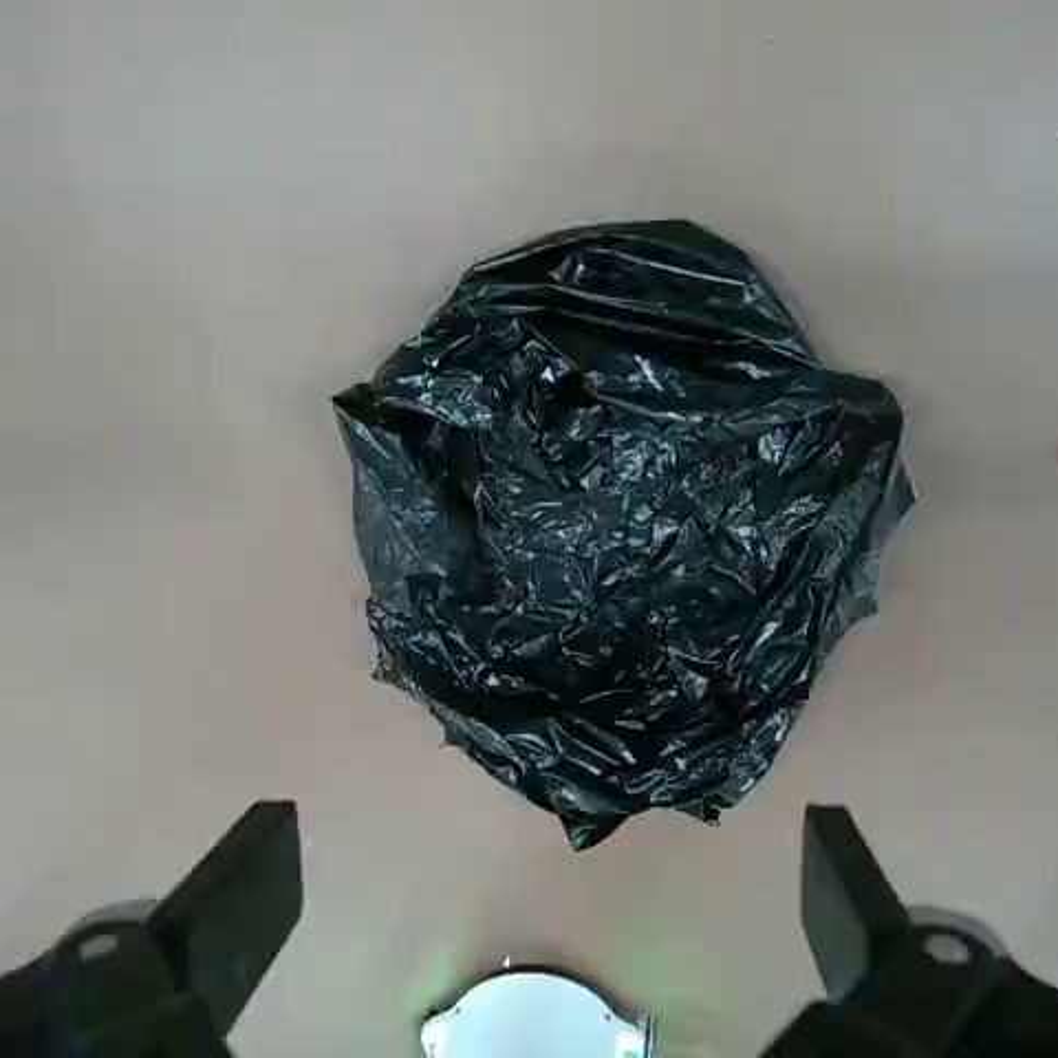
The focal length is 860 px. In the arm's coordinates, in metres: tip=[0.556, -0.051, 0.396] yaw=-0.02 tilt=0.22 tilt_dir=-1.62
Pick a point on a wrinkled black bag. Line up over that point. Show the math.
Wrinkled black bag: at (629, 508)
Where the gripper would land: (601, 410)
Error right in the image ≈ 0.016 m
Error up in the image ≈ -0.066 m
Image right, in the arm's axes = (cos(yaw), sin(yaw)) = (cos(-0.02), sin(-0.02)) = (1.000, -0.020)
Image up, in the arm's axes = (-sin(yaw), cos(yaw)) = (0.020, 1.000)
Move = error right × image right + error up × image up = 0.016 × (1.000, -0.020) + (-0.066) × (0.020, 1.000) = (0.015, -0.066) m
Goal = tip + move = (0.556, -0.051) + (0.015, -0.066) = (0.571, -0.117) m
Length of the move = √(0.015² + (-0.066)²) = 0.068 m
Already lined up (within 0.02 m)? 0.068 ≥ 0.02, so no
